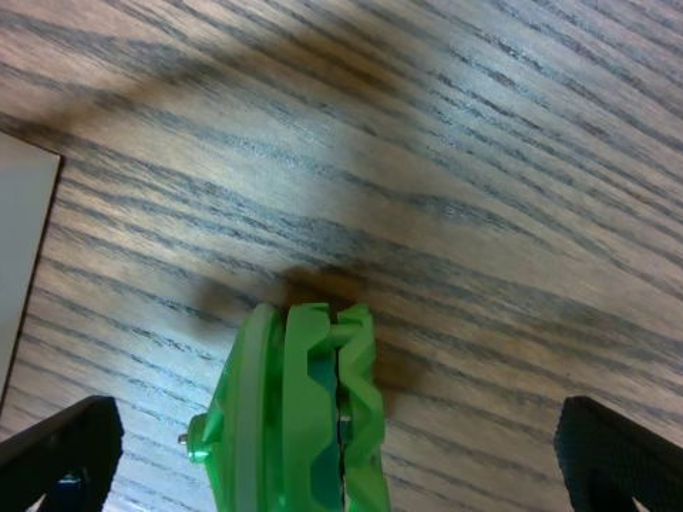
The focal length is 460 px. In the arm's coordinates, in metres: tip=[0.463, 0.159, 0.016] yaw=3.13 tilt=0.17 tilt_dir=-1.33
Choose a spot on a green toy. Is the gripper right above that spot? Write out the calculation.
Green toy: pixel (286, 434)
Spot straight below the gripper: (334, 371)
Gap right in the picture: about -0.005 m
Gap up in the picture: about 0.015 m (measured in the arm's xy plane; from this camera angle, the point appears below the landing spot)
Picture right, in the arm's axes = (cos(yaw), sin(yaw)) = (cos(3.13), sin(3.13)) = (-1.000, 0.012)
Picture up, in the arm's axes = (-sin(yaw), cos(yaw)) = (-0.012, -1.000)
Move = gap right * picture right + gap up * picture up = -0.005 * (-1.000, 0.012) + 0.015 * (-0.012, -1.000) = (0.005, -0.015) m
Target = tip + move = (0.463, 0.159) + (0.005, -0.015) = (0.468, 0.144) m
Length of the move = sqrt(0.005^2 + (-0.015)^2) = 0.016 m
Lined up (within 0.02 m)? 0.016 < 0.02, so yes
